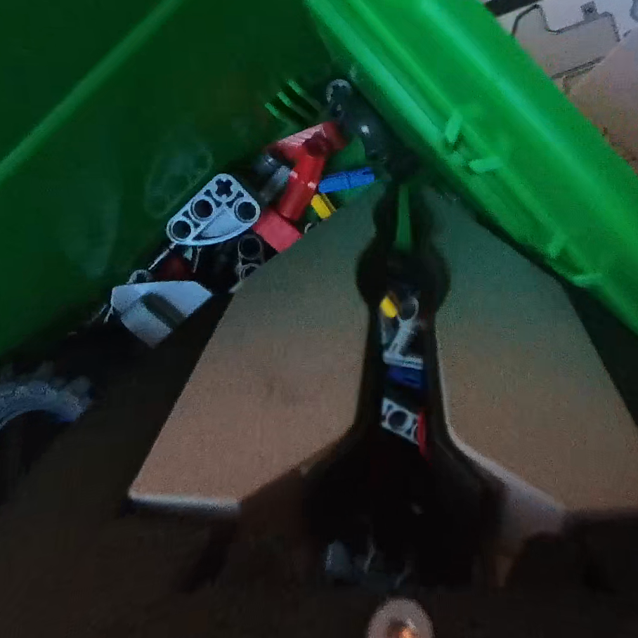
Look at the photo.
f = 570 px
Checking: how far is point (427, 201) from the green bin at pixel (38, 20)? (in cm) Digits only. 7.3
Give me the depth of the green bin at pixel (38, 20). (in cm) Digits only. 7.1
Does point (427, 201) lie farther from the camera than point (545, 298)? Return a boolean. True
